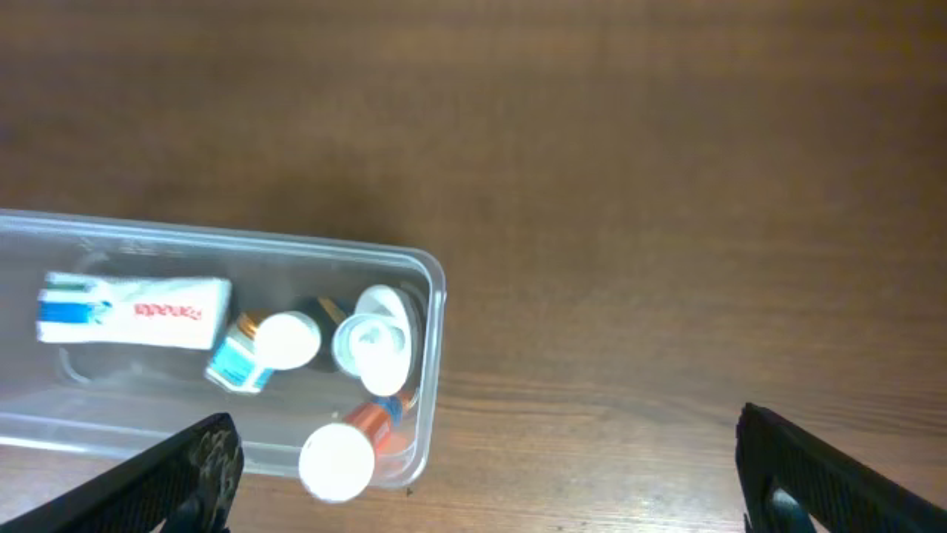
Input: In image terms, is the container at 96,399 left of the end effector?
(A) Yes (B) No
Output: A
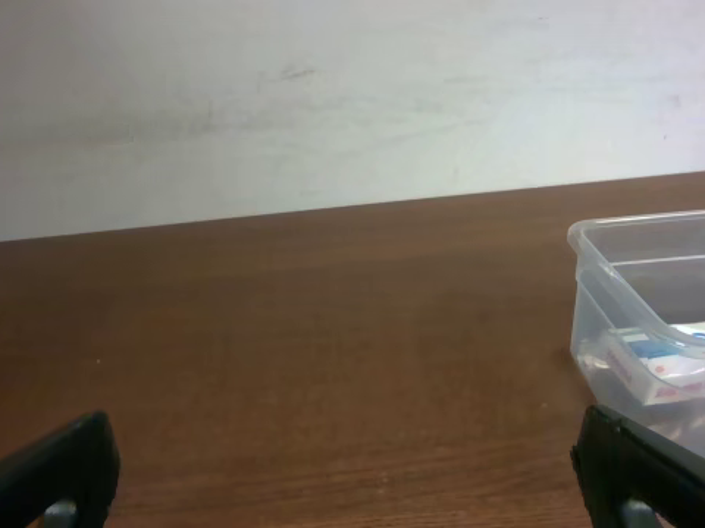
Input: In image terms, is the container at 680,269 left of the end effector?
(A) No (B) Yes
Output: A
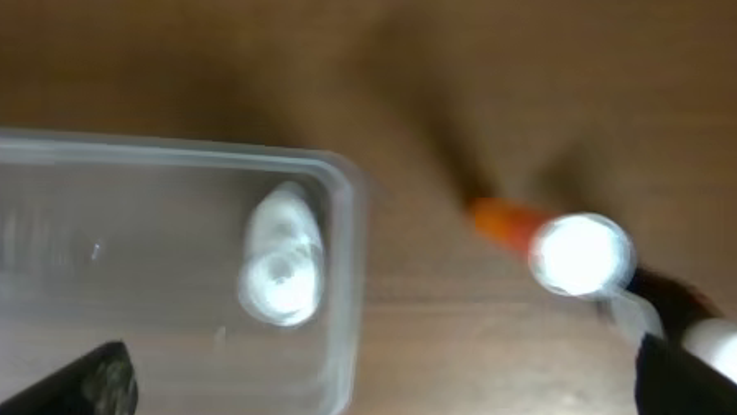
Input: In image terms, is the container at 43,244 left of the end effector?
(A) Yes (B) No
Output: A
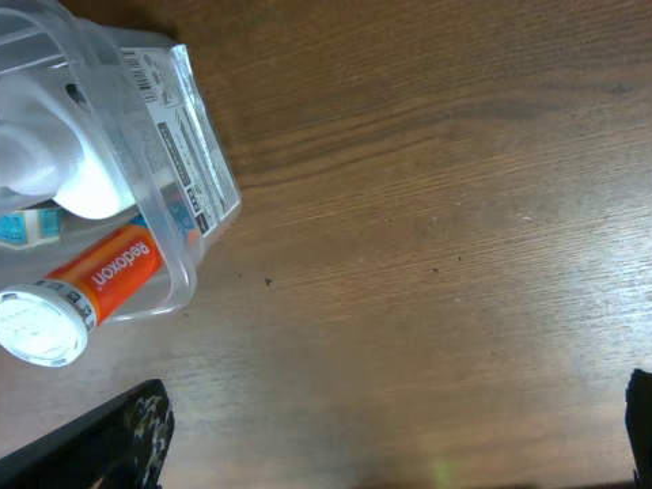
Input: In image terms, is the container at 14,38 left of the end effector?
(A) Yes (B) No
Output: A
